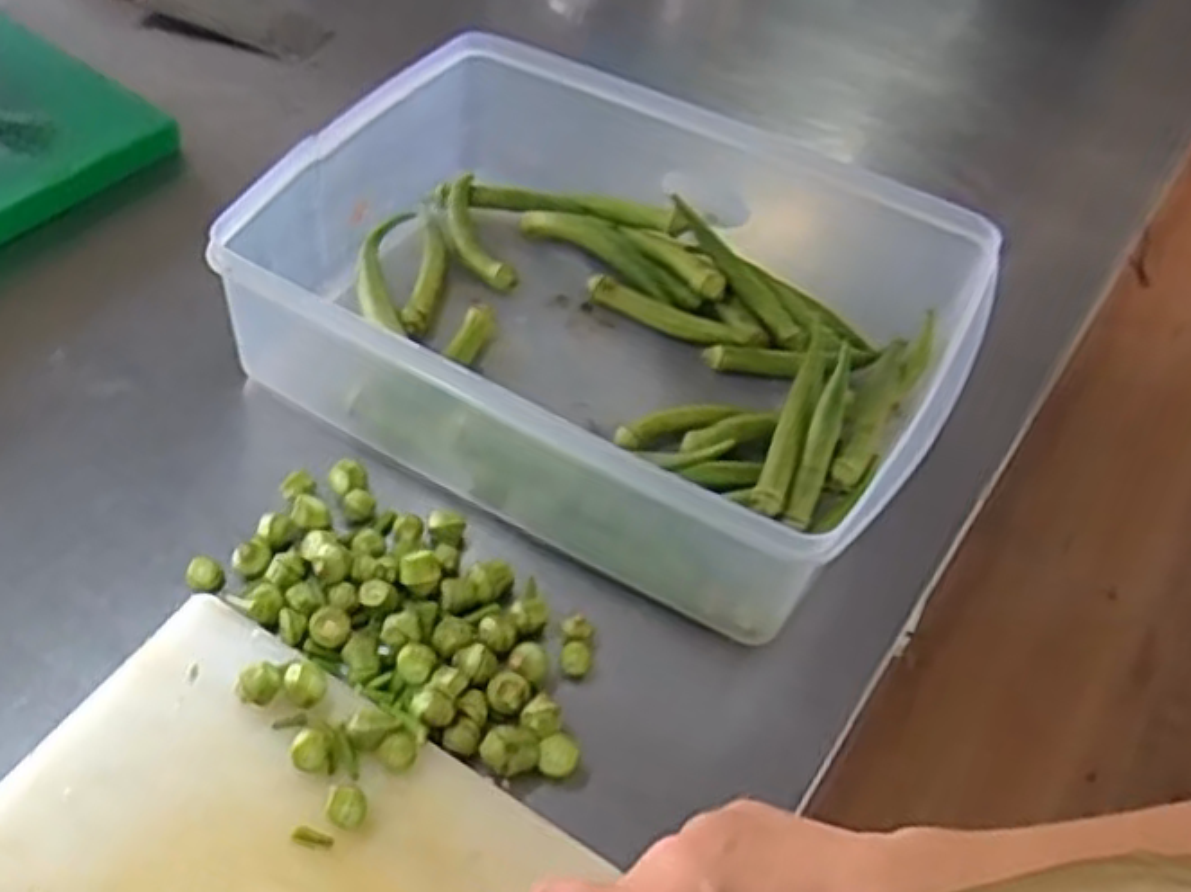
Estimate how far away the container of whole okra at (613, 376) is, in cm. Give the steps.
Opposite edges: (293, 147), (923, 462)
Actual size: about 40.6 cm
Size in pixels = sqrt((923 - 293)^2 + (462 - 147)^2) = 704 px
Focal length: about 1110 px
Depth = focal length * actual size / size in pixels = 1110 * 40.6 / 704 = 64.0 cm
